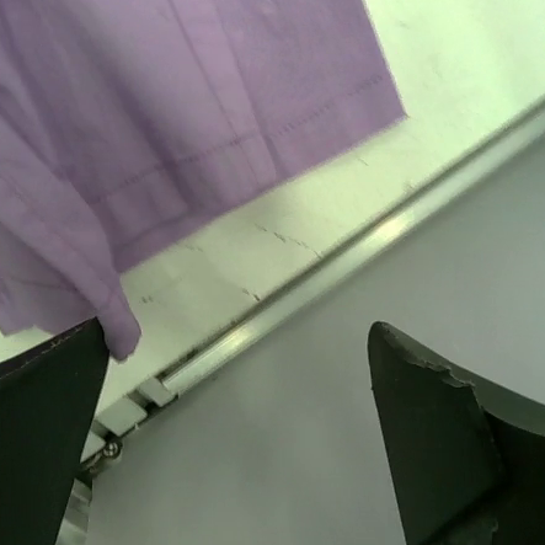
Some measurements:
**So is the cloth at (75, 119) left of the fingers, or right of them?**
Left, that's it.

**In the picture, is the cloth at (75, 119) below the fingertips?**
No.

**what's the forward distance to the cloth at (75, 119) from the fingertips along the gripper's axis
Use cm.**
Close to 7.0 cm.

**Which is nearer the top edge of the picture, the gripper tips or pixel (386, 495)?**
The gripper tips are nearer the top of the picture than pixel (386, 495).

